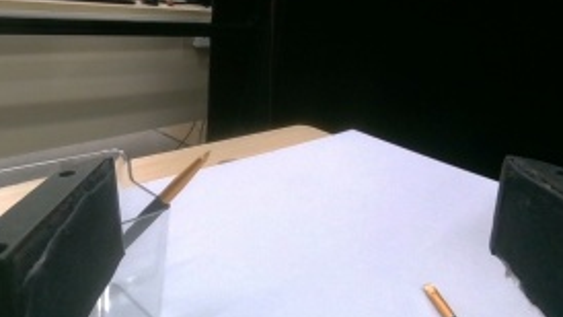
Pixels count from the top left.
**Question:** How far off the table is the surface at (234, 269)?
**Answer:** 0.0 cm

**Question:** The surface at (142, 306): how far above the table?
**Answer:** 2.2 cm

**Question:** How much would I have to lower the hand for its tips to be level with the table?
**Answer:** 16.5 cm

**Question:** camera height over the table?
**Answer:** 20.9 cm

